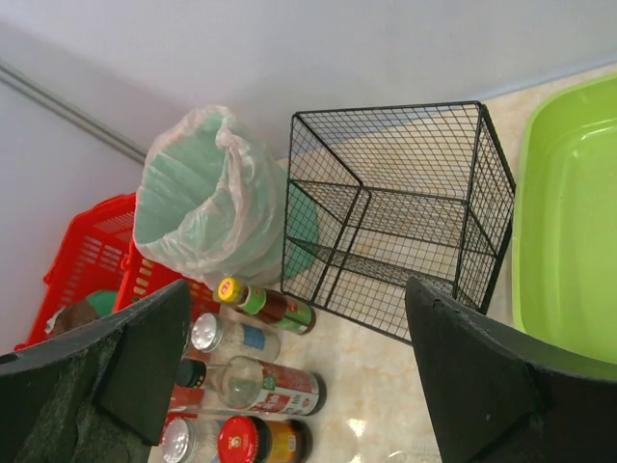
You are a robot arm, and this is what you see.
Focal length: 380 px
Q: Which word, right or left, makes 'the red-lidded jar near (249, 439) is not to the ___ of the gripper' false from the camera's view?
A: Left
Q: A graduated filter darkens the photo progressively toward its top edge. Which of the small bottle near (280, 311) or the red-lidded jar near (249, 439) gets darkened more?
A: The small bottle
